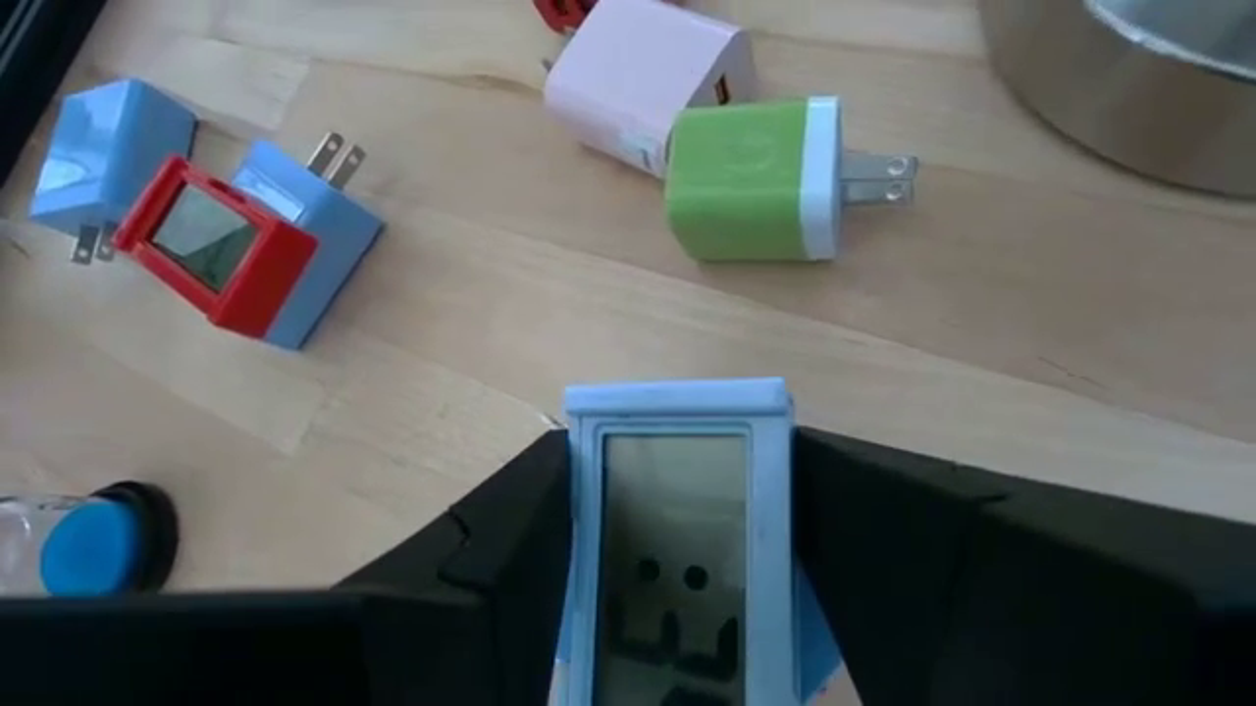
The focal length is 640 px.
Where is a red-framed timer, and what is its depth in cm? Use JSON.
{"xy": [207, 238], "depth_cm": 18.7}
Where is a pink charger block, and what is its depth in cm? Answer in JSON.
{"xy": [656, 59], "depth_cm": 16.7}
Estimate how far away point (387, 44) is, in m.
0.243
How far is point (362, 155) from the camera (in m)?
0.217
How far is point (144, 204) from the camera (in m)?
0.195
